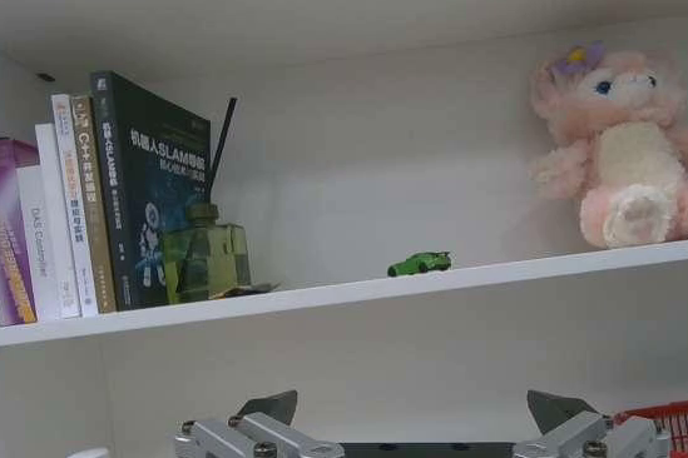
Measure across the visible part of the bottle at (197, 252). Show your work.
Physical size ~ 9.5 cm
Opposite edges: (165, 256), (246, 246)
Size in the image = sqrt((246 - 165)**2 + (256 - 246)**2) = 82 px
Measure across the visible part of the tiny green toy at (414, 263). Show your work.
Physical size ~ 7.5 cm
Opposite edges: (389, 267), (450, 259)
Size in the image = sqrt((450 - 389)**2 + (267 - 259)**2) = 62 px
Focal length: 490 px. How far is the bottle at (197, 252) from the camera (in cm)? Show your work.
Distance from the camera = focal length * physical size / size in the image = 490 * 9.5 / 82 = 56.8 cm
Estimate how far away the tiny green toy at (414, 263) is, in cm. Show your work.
Distance from the camera = focal length * physical size / size in the image = 490 * 7.5 / 62 = 59.3 cm
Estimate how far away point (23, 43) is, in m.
0.573
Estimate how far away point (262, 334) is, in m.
0.713
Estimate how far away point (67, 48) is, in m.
0.592
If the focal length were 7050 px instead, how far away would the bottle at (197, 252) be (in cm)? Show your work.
Distance from the camera = focal length * physical size / size in the image = 7050 * 9.5 / 82 = 816.8 cm
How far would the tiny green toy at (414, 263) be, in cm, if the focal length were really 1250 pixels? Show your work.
Distance from the camera = focal length * physical size / size in the image = 1250 * 7.5 / 62 = 151.2 cm
